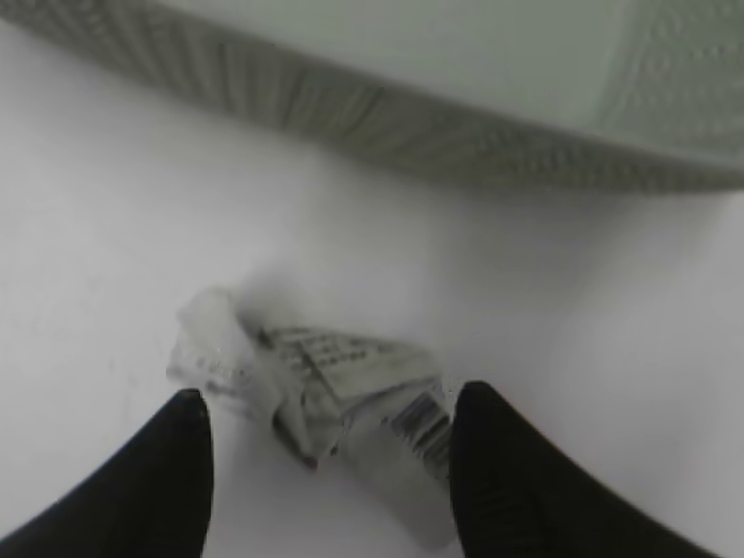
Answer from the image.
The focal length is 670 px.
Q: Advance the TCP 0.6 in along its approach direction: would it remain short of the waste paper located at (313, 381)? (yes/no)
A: Yes
